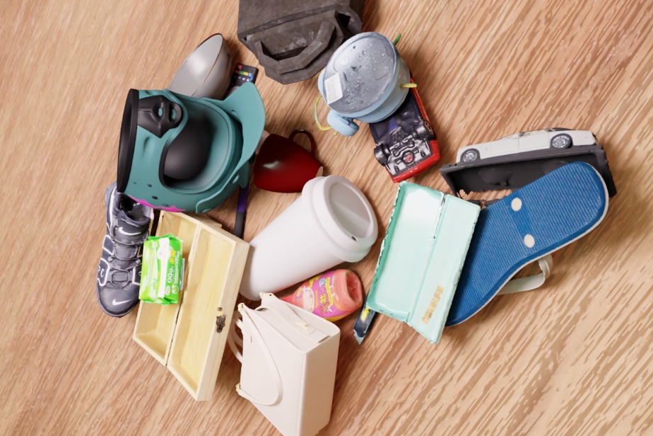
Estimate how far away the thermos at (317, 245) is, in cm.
95.5
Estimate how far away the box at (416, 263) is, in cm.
85.8
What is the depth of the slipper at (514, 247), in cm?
80.6
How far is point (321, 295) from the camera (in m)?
0.942
